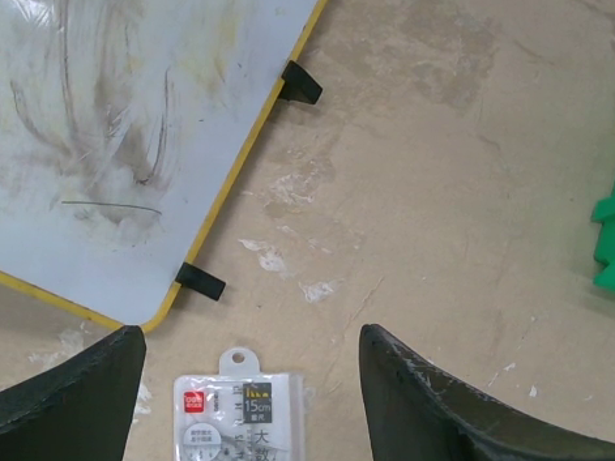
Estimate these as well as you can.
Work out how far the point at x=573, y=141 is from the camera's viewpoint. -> Somewhere near 37.8cm.
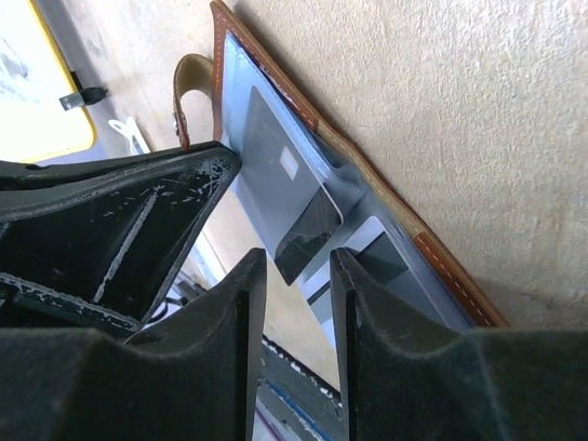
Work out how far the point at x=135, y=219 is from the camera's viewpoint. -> Somewhere near 16.9cm.
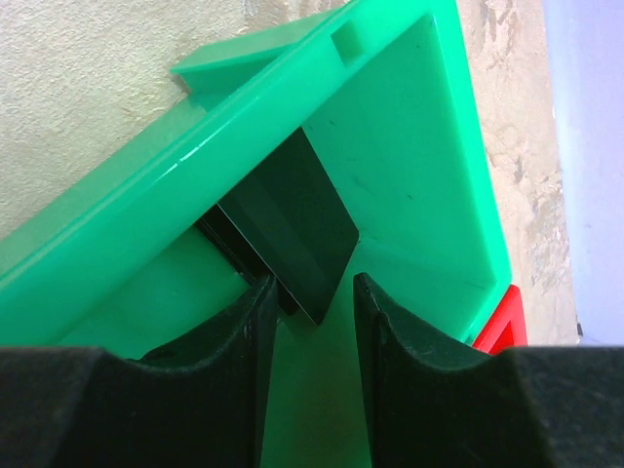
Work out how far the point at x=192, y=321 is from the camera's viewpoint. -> Somewhere near 14.7cm.
